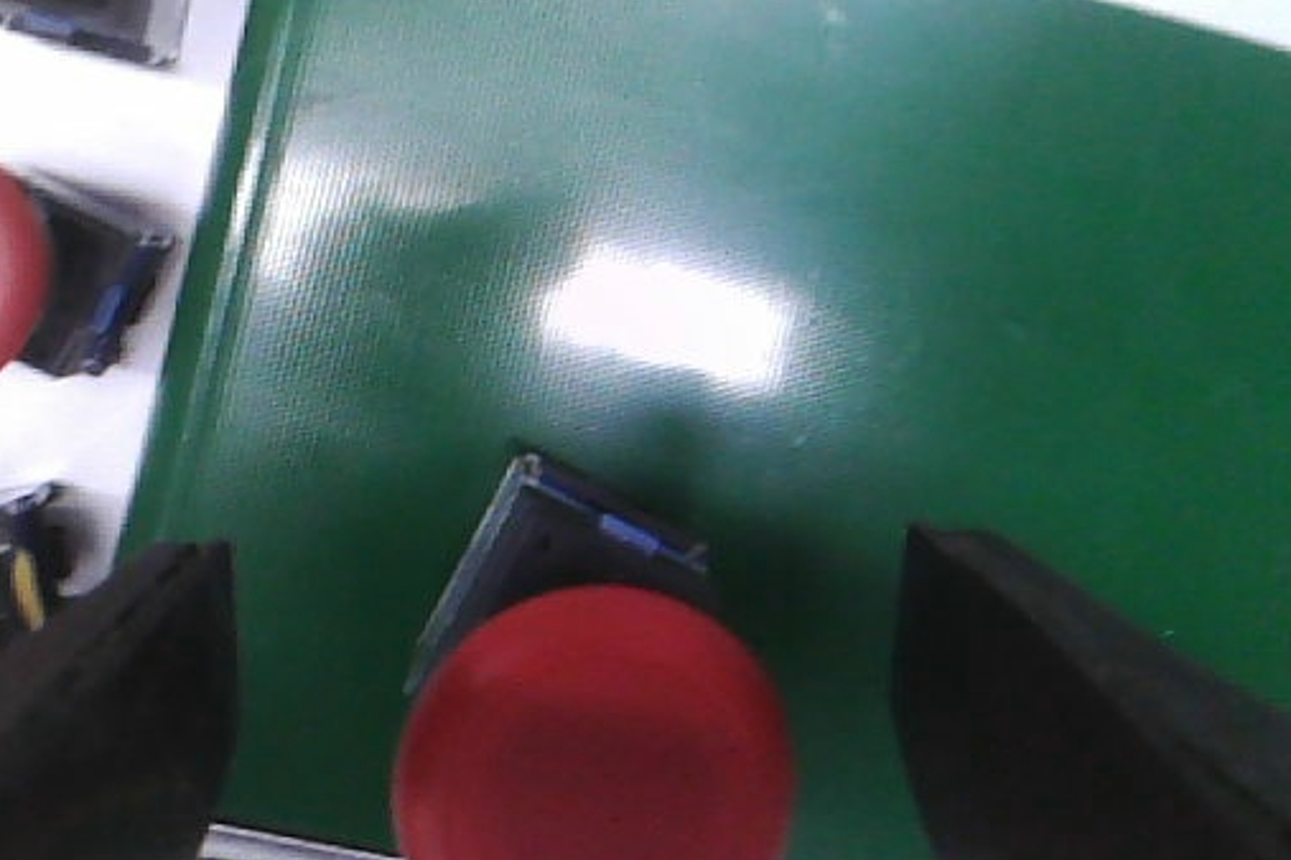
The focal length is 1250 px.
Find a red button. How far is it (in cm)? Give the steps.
Pixel: (594, 779)
Opposite edges: (395, 787), (793, 787)
Apparent size = 793 - 395 = 398 px
Physical size: about 3.9 cm
Depth = focal length * physical size / apparent size = 1250 * 3.9 / 398 = 12.2 cm
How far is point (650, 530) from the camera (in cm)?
14.8
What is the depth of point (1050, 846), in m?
0.092
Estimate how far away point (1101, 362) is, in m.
0.196
